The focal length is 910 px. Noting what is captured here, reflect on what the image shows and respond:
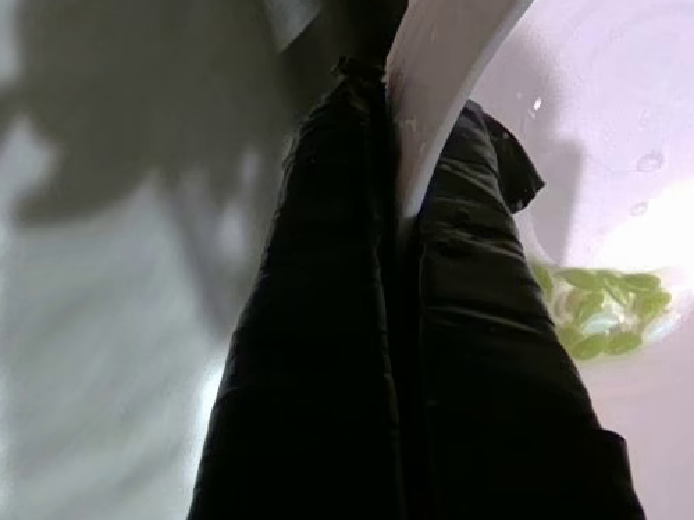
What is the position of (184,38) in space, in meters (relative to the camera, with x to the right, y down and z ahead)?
(-0.070, -0.095, 0.379)

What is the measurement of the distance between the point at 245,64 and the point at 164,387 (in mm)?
140

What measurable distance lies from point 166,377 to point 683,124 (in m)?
0.254

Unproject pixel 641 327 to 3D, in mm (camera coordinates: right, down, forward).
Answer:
(61, 14, 197)

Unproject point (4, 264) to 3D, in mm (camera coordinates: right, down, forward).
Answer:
(-136, 2, 354)

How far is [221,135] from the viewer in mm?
386

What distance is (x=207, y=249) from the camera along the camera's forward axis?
384mm

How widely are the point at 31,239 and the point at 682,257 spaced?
0.839 feet

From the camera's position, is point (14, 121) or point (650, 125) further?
point (14, 121)

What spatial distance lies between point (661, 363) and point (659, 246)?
0.024 metres

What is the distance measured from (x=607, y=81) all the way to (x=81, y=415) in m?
0.265

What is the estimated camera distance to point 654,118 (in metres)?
0.179

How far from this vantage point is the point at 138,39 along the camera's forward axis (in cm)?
37.2

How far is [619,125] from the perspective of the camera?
17.9cm

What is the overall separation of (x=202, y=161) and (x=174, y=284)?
0.053 meters

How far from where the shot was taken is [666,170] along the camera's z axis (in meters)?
0.185

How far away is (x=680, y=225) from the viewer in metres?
0.191

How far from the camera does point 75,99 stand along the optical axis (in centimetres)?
36.3

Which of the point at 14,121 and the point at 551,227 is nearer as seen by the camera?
the point at 551,227

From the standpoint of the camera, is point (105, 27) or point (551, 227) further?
point (105, 27)

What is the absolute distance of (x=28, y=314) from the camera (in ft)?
1.175
